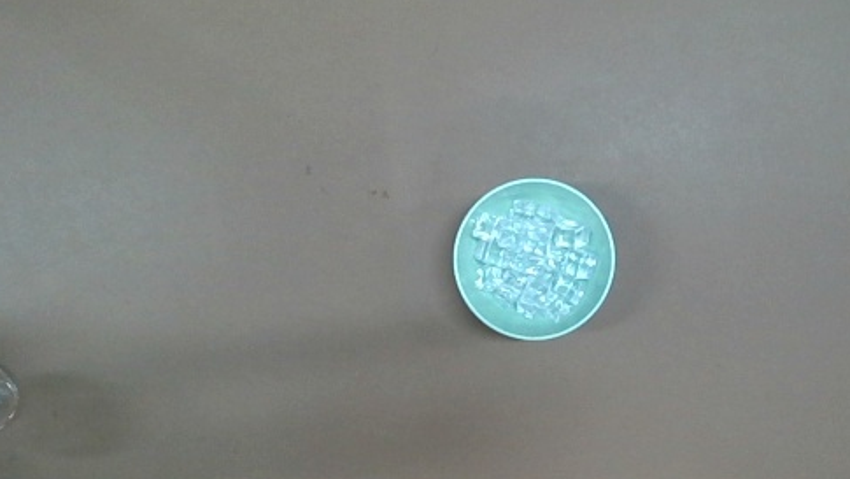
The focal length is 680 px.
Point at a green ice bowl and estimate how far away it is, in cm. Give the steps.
Position in the image: (535, 258)
Edge pixels: (453, 259), (616, 259)
Size in the image = 616 - 453 = 163 px
Real size ≈ 13.7 cm
Distance from the camera = focal length * real size / size in the image = 680 * 13.7 / 163 = 57.2 cm
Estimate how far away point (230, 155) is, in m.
0.600
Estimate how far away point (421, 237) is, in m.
0.612
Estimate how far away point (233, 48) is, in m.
0.586
